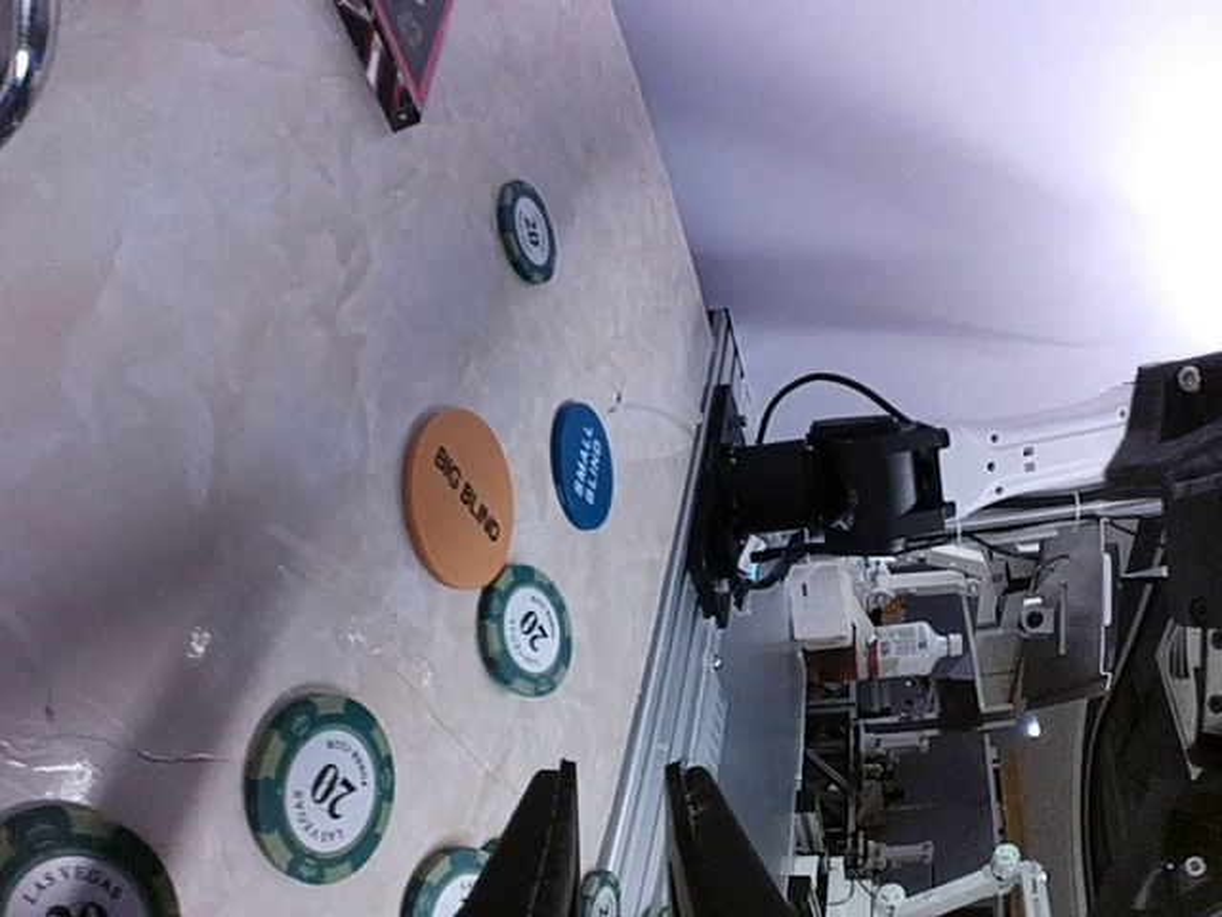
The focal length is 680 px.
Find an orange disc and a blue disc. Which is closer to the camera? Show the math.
Orange disc: at (455, 469), depth ≈ 17.4 cm
Blue disc: at (583, 472), depth ≈ 25.4 cm
Depths: 17.4 < 25.4
Closer: orange disc
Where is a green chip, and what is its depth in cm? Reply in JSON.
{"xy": [319, 765], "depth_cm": 11.5}
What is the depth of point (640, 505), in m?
0.322
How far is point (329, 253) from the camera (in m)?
0.139
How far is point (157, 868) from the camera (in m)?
0.076
